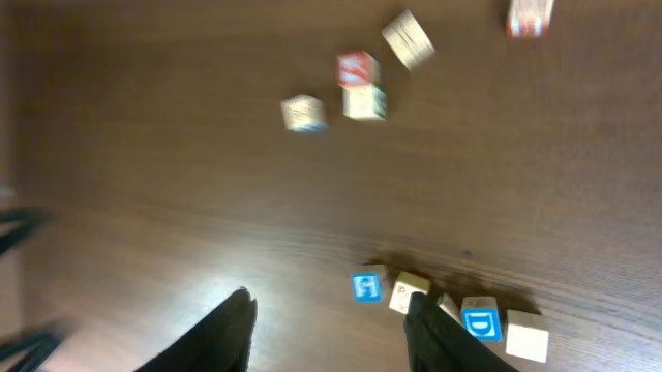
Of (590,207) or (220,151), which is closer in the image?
(590,207)

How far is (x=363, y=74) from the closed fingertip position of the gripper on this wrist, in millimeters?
277

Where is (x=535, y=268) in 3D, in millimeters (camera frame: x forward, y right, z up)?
(310, 193, -77)

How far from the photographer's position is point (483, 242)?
1.070 ft

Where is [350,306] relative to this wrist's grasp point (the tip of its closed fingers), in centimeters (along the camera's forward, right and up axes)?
(29.8, 2.6, -10.7)

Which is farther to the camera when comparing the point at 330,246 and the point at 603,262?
the point at 330,246

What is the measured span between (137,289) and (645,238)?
25.80 inches

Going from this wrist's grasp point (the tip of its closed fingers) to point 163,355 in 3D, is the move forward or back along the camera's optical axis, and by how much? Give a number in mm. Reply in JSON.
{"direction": "back", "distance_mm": 36}

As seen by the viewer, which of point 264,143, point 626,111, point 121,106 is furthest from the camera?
point 121,106

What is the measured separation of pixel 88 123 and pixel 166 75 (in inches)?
7.95

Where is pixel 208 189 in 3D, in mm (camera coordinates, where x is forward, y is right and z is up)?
(467, -167, -6)

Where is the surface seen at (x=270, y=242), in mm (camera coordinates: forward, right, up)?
(431, -74, -74)

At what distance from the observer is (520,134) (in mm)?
306

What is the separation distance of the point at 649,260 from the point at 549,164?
0.107 meters

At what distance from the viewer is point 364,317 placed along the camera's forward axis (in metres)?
0.386

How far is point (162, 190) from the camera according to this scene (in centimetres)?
50.5

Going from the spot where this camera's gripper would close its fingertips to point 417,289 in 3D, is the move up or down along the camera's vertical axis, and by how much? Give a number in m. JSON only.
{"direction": "down", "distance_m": 0.068}

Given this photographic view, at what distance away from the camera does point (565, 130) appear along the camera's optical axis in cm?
29.1

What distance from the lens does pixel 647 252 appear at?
275mm

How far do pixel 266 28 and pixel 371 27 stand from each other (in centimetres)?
13.4

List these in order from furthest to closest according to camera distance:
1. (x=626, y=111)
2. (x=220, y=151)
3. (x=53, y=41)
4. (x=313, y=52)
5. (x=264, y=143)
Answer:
(x=53, y=41) > (x=220, y=151) > (x=264, y=143) > (x=313, y=52) > (x=626, y=111)

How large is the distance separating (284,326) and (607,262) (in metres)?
0.351

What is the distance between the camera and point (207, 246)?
47.7cm

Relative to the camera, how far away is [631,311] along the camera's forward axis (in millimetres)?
283

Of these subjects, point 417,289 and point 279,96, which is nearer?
point 417,289

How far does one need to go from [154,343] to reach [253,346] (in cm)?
20.6

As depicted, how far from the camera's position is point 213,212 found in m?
0.467
